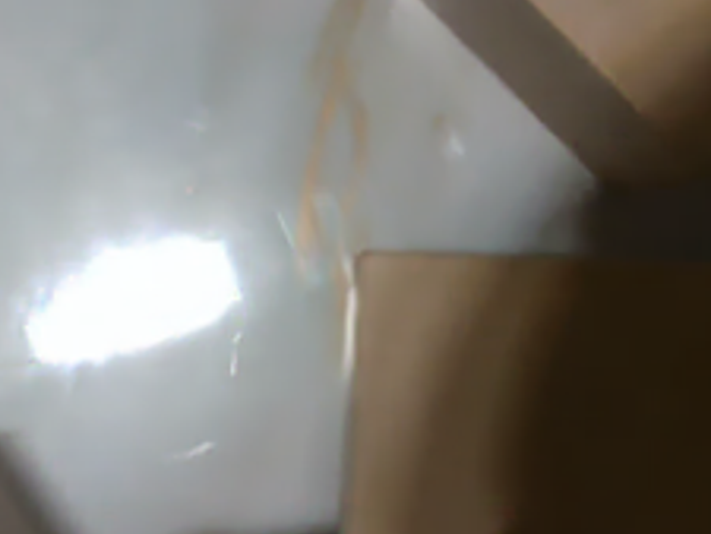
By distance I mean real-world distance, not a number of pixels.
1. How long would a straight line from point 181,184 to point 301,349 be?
Roughly 3.9 centimeters in a straight line.
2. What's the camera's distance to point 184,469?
Roughly 27.1 centimeters.
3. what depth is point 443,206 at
Estimated at 27.3 centimeters.
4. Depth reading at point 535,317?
The depth is 21.3 centimeters.
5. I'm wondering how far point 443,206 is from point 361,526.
I'd say 8.0 centimeters.
